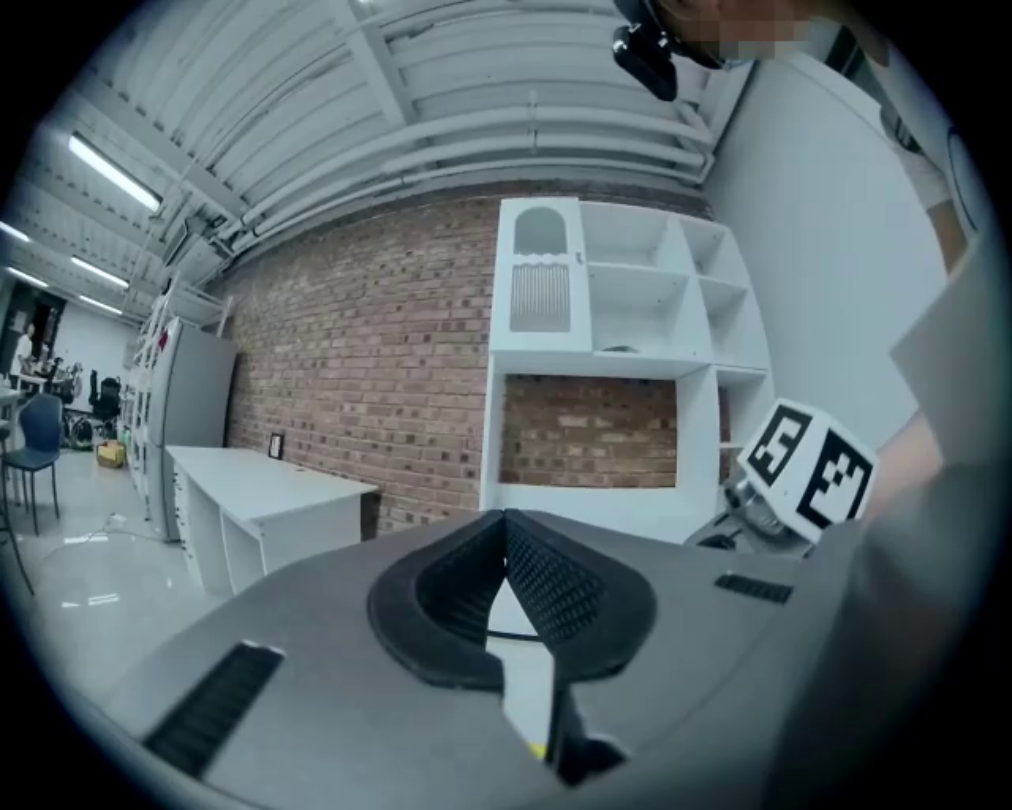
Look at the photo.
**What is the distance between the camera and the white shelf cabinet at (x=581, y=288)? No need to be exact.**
Approx. 27 inches.

